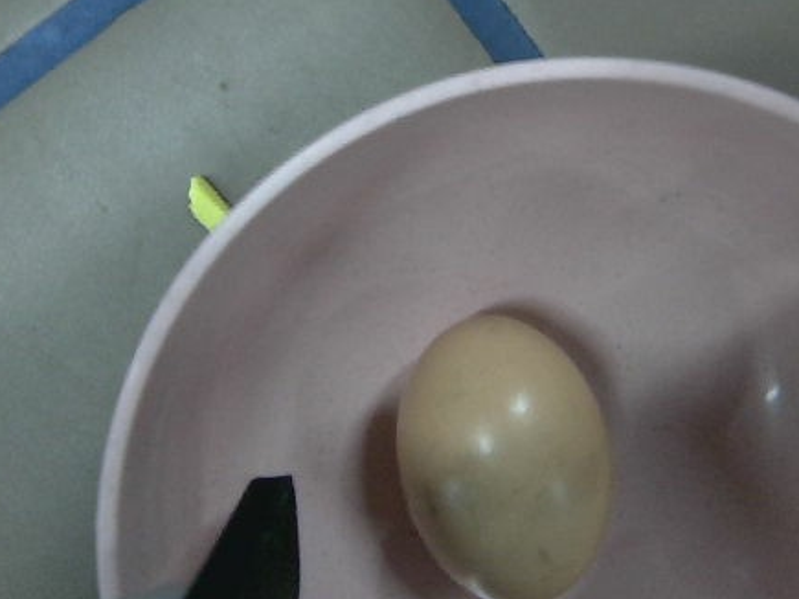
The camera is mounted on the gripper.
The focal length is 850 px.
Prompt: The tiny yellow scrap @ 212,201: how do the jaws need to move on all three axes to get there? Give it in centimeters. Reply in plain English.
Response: 7.5 cm to the left, 5.1 cm up and 3.9 cm forward, gripper frame.

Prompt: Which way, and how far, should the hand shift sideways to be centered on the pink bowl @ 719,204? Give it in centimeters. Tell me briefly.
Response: That's 3.2 cm to the right.

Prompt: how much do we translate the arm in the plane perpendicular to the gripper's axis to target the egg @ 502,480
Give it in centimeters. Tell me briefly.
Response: Correction is 0.9 cm to the left and 0.2 cm up.

